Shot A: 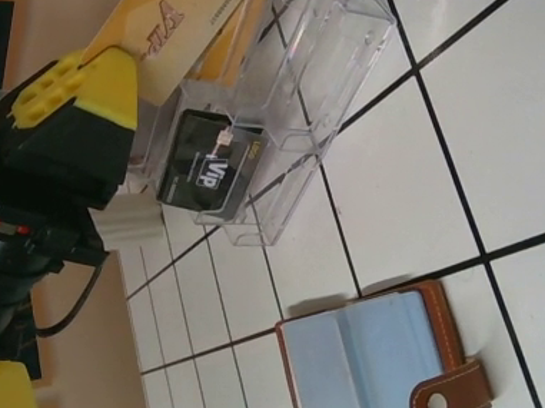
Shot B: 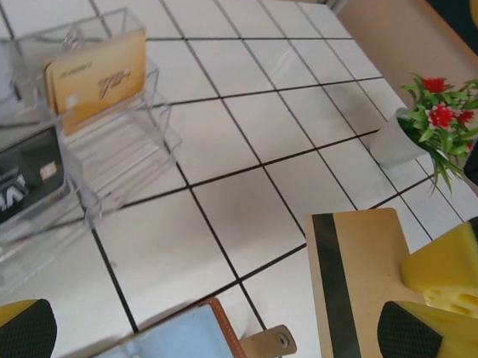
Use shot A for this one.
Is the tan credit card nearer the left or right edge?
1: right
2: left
2
